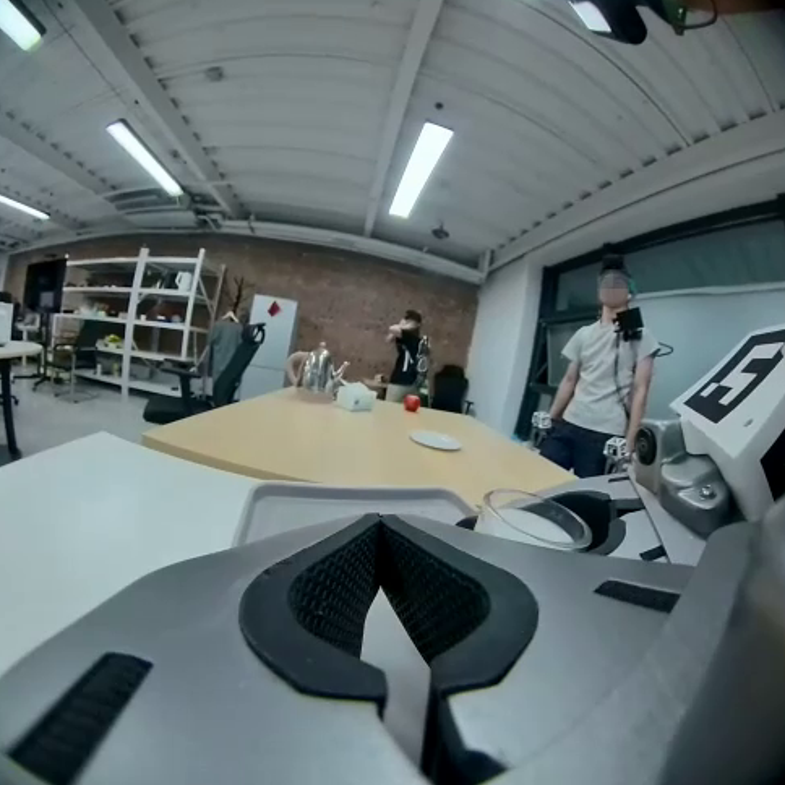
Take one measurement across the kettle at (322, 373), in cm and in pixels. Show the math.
Actual size ≈ 16.4 cm
Opposite edges: (318, 392), (328, 352)
Size in pixels = √((328 − 318)² + (392 − 352)²) = 41 px
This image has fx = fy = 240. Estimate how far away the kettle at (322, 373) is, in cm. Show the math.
Depth = focal length × actual size / size in pixels = 240 × 16.4 / 41 = 96.0 cm
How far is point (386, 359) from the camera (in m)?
3.532
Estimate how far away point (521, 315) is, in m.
2.535
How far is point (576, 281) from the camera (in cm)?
215.7
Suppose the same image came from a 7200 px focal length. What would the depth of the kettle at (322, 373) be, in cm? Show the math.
Depth = focal length × actual size / size in pixels = 7200 × 16.4 / 41 = 2880.0 cm
